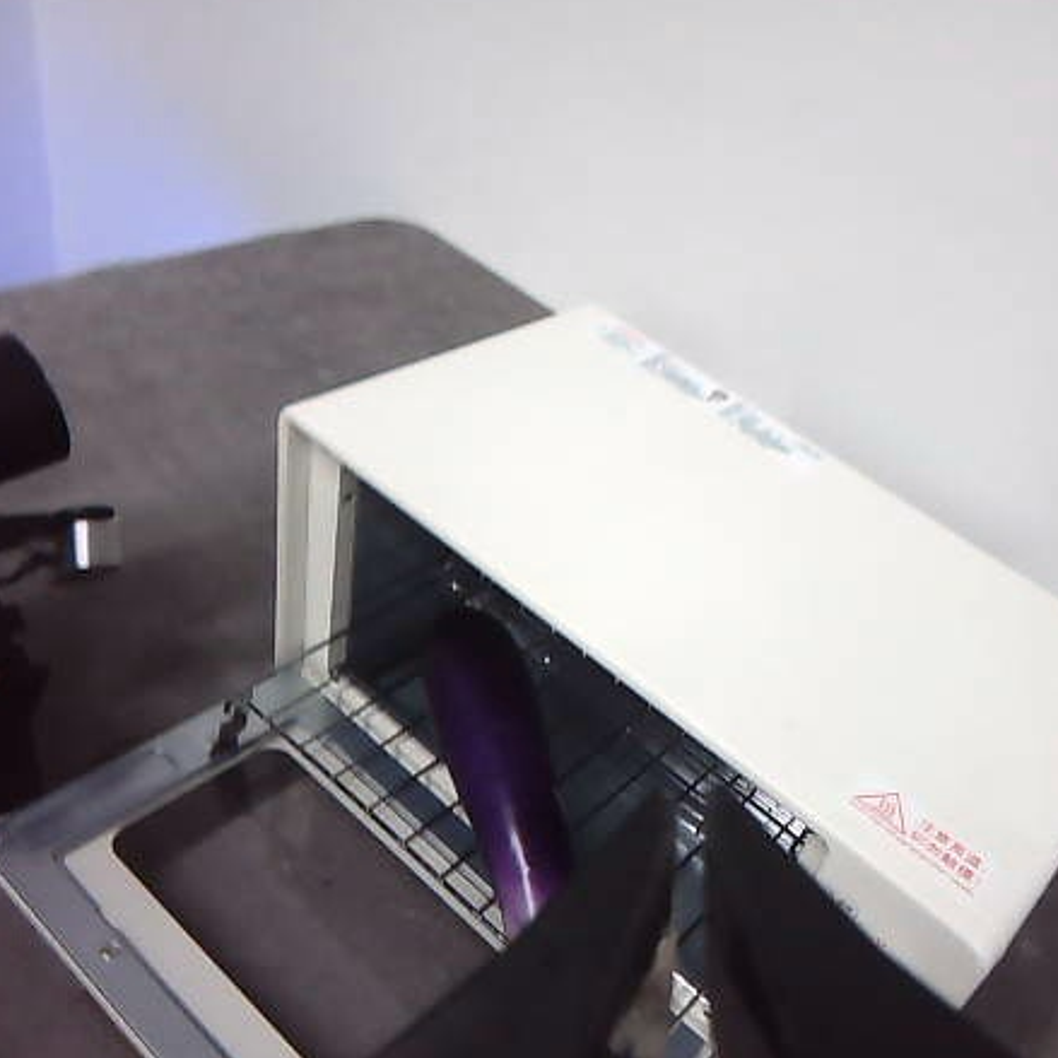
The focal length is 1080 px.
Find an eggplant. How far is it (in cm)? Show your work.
Position in the image: (500, 765)
Edge pixels: (455, 782), (550, 758)
Size in pixels = √((550 − 455)² + (782 − 758)²) = 98 px
True size ≈ 4.2 cm
Distance from the camera = focal length × true size / size in pixels = 1080 × 4.2 / 98 = 46.3 cm
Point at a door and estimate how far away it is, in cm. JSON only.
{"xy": [75, 888], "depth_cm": 48.9}
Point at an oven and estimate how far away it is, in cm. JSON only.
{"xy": [738, 574], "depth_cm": 46.3}
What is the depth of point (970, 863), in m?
0.38
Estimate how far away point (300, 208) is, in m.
1.12
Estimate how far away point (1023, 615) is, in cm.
49.2
